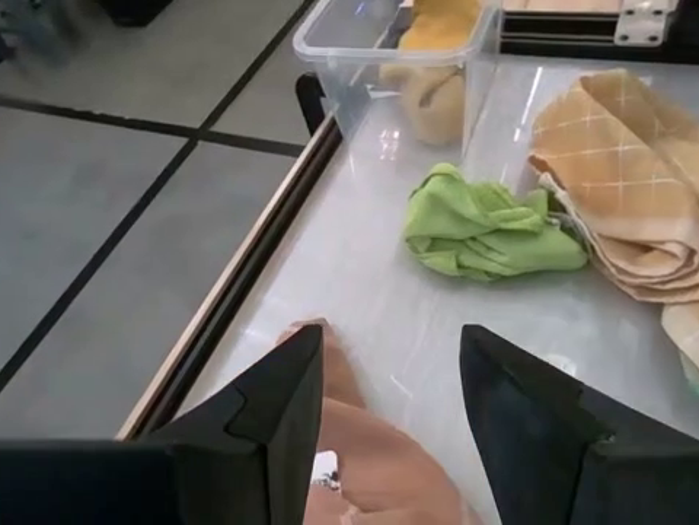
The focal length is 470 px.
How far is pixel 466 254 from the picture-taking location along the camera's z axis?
1.390 ft

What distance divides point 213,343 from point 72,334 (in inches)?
59.56

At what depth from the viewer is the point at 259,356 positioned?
454mm

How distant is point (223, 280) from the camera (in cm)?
50.4

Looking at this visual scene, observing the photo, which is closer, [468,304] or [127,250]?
[468,304]

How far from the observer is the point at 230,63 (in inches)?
101.47

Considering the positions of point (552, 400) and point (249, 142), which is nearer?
point (552, 400)

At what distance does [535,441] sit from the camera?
7.2 centimetres

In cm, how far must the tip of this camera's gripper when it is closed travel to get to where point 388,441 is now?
26.4

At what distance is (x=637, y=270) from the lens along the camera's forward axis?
0.37 m

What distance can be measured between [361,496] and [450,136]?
373 millimetres

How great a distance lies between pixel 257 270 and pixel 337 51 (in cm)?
23.5

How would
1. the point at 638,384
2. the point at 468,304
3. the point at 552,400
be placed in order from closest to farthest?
the point at 552,400 < the point at 638,384 < the point at 468,304

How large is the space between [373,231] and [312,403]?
426 millimetres

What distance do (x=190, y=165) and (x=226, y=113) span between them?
36.2cm

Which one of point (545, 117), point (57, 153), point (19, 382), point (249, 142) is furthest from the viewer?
point (57, 153)

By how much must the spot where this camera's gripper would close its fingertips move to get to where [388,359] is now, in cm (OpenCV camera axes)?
(2.3, 6.6, 31.1)

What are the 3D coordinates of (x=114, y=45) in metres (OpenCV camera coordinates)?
(-1.513, -1.391, 3.035)

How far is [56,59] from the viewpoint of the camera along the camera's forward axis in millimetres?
3113

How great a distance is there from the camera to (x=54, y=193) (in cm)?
223.9

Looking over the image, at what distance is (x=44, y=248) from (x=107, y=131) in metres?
0.76

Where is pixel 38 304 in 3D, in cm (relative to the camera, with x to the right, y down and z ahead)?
(-121.0, 16.2, 183.1)

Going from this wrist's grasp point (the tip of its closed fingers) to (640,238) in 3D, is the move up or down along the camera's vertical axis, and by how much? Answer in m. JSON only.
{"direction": "up", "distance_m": 0.040}

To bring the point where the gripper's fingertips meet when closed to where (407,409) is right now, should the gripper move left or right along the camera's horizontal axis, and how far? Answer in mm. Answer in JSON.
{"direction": "right", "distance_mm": 37}

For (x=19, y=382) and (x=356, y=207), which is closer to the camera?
(x=356, y=207)

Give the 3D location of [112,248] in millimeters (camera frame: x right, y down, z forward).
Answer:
(-962, -56, 1919)

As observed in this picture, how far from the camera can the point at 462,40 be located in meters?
0.51
